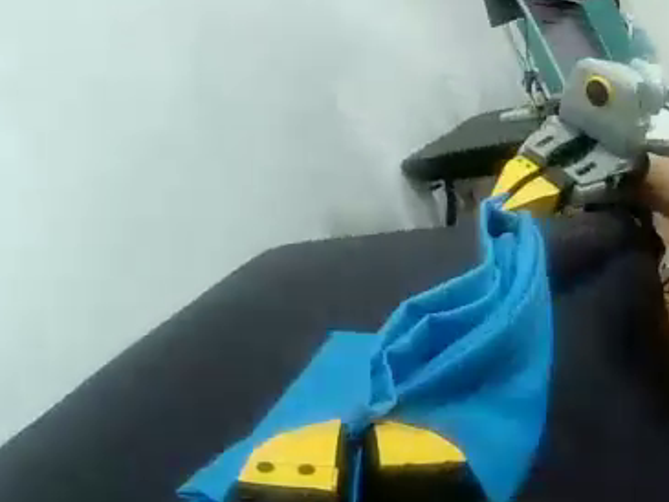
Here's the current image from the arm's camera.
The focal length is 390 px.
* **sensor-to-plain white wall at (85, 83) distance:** 512 mm
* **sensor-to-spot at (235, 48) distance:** 770 mm
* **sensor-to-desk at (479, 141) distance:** 1248 mm
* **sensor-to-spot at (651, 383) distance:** 187 mm
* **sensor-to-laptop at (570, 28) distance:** 500 mm
